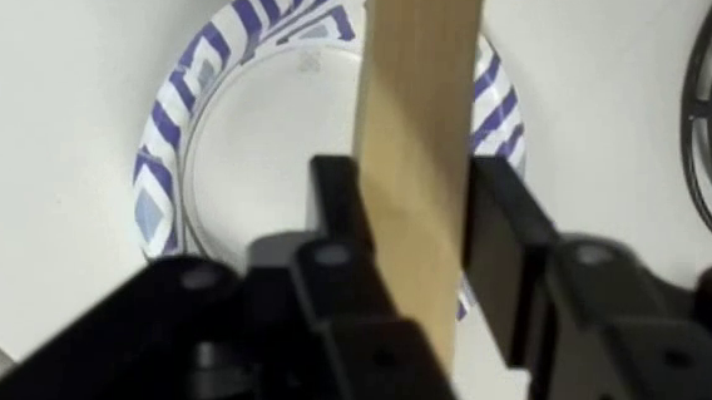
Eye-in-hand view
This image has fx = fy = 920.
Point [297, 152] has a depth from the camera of 35.4 cm.
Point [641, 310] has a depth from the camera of 12.1 cm.
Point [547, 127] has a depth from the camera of 40.6 cm.
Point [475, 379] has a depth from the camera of 41.8 cm.
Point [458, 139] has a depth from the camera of 16.5 cm.
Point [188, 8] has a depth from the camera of 32.4 cm.
